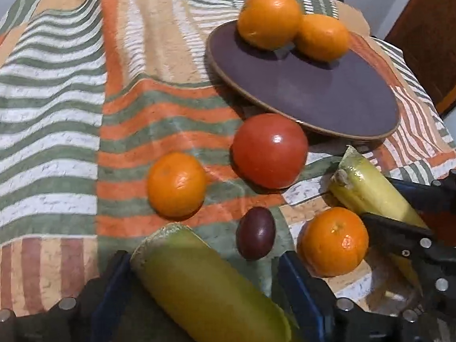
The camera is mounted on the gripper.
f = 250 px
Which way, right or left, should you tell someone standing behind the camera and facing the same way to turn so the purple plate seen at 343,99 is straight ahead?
right

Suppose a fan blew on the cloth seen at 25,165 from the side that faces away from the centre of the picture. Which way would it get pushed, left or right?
right

